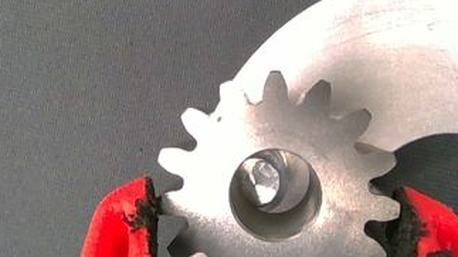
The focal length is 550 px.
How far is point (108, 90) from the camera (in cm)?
15.1
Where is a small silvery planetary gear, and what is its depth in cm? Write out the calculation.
Location: (277, 200)
Opposite edges: (187, 256), (365, 130)
Span in pixels = √((365 - 187)² + (256 - 130)²) = 218 px
Real span ≈ 3.6 cm
Depth = focal length × real span / span in pixels = 550 × 3.6 / 218 = 9.1 cm
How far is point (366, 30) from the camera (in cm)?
14.0
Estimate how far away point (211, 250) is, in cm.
9.0
